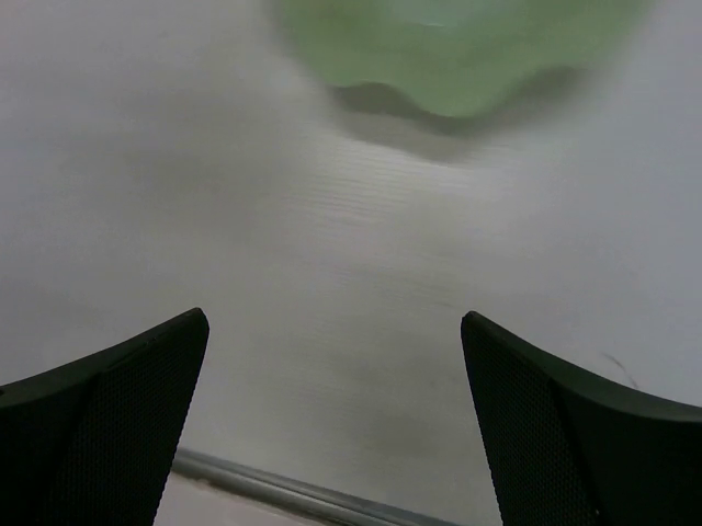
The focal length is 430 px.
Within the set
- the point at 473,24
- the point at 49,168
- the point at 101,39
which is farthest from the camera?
the point at 49,168

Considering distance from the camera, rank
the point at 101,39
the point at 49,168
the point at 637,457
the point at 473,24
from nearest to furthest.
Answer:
the point at 637,457 < the point at 473,24 < the point at 101,39 < the point at 49,168

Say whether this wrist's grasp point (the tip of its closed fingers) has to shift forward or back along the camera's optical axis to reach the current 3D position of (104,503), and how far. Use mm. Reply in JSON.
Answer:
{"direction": "back", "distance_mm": 57}

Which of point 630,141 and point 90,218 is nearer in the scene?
point 630,141

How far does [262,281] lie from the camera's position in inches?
12.04

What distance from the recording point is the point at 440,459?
0.987ft

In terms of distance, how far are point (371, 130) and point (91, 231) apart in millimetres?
224

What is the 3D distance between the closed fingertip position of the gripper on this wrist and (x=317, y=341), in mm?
160

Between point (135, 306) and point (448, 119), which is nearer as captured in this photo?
point (448, 119)

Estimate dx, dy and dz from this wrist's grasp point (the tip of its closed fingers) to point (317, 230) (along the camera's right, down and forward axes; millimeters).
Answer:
(-17, -43, 145)

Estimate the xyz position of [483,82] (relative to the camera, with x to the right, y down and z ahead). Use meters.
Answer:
(0.082, -0.116, 0.265)

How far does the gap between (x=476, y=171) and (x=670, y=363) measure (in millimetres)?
172

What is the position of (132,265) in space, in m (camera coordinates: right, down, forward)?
(-0.165, -0.003, 0.321)

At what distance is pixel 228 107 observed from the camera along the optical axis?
0.29 metres

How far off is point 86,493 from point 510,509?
0.09 m

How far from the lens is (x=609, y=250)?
265 millimetres

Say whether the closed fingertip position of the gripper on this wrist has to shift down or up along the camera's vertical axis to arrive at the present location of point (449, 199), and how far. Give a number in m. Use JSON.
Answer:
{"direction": "up", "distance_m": 0.062}

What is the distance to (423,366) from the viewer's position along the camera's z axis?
29.4 centimetres

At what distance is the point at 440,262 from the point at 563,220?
0.263 feet

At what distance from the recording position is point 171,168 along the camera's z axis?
1.005 ft

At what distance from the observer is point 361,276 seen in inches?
11.56

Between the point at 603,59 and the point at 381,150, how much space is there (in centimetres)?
14.2

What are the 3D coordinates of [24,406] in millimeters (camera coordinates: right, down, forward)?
(-55, 23, 71)

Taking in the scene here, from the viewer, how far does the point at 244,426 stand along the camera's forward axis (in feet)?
1.06

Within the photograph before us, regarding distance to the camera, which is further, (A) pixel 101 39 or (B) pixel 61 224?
(B) pixel 61 224

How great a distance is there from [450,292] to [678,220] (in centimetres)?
14.2

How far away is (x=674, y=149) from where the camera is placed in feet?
0.83
